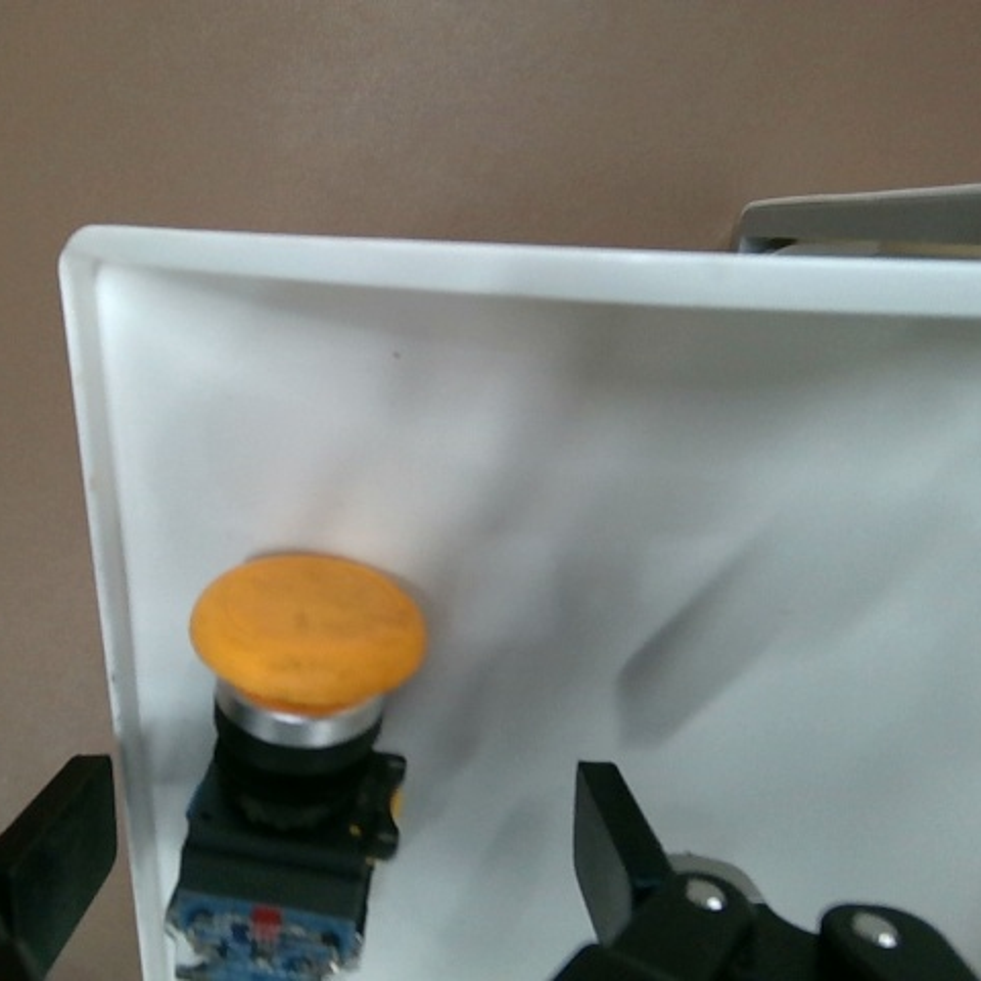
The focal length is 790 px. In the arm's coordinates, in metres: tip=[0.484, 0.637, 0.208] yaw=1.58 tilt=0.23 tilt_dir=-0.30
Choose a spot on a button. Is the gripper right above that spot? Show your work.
Button: pixel (303, 675)
Going straight down, the gripper lands at: (351, 781)
Error right in the picture ≈ -0.005 m
Error up in the picture ≈ 0.036 m
Picture right, in the arm's axes = (cos(yaw), sin(yaw)) = (cos(1.58), sin(1.58)) = (-0.009, 1.000)
Picture up, in the arm's axes = (-sin(yaw), cos(yaw)) = (-1.000, -0.009)
Move = error right × picture right + error up × picture up = -0.005 × (-0.009, 1.000) + 0.036 × (-1.000, -0.009) = (-0.036, -0.005) m
Target = tip + move = (0.484, 0.637) + (-0.036, -0.005) = (0.448, 0.632) m
Length of the move = √((-0.036)² + (-0.005)²) = 0.036 m
Lined up (within 0.02 m)? 0.036 ≥ 0.02, so no
